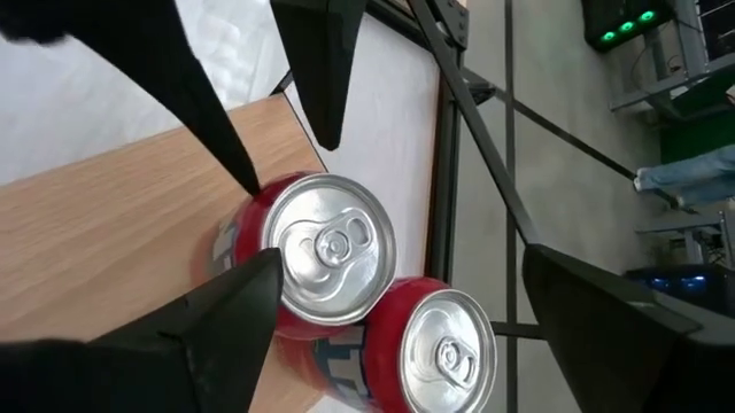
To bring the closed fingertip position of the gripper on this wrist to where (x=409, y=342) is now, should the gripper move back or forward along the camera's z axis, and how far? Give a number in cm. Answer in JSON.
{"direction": "forward", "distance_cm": 3.5}

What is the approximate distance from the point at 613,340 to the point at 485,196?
65.87 inches

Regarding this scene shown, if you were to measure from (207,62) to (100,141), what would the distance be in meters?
0.099

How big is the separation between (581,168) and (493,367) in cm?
252.6

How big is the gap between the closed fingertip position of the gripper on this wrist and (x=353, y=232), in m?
0.036

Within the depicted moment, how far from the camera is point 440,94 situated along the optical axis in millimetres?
426

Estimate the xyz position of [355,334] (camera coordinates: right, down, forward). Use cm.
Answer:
(-0.5, 5.3, 15.4)

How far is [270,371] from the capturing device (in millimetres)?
226

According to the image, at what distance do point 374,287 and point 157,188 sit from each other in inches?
5.84

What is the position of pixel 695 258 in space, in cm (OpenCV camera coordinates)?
(217.1, 34.3, 244.1)

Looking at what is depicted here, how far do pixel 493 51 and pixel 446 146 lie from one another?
1.939 metres

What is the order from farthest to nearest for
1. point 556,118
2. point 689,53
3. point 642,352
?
point 689,53
point 556,118
point 642,352

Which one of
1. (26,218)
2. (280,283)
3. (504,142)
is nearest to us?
(280,283)

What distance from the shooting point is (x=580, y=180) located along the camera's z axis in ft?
7.450

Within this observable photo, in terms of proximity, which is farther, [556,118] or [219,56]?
[556,118]

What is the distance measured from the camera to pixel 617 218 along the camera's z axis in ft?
8.029

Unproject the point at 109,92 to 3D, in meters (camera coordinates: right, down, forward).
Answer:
(-0.173, -0.077, 0.249)

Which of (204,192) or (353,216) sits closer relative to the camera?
(353,216)

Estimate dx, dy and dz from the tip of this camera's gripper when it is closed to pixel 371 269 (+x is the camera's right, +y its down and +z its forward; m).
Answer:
(-0.009, 0.005, 0.030)

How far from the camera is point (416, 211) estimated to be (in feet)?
1.232

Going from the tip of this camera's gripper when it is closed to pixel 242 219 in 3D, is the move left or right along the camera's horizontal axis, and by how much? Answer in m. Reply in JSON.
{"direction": "left", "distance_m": 0.054}

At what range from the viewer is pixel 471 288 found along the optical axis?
4.953 feet

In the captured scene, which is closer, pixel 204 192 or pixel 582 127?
pixel 204 192

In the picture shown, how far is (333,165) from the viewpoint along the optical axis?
0.331 metres

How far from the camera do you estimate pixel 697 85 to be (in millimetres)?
2577

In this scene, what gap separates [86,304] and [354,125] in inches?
9.71

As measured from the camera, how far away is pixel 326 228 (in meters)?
0.134
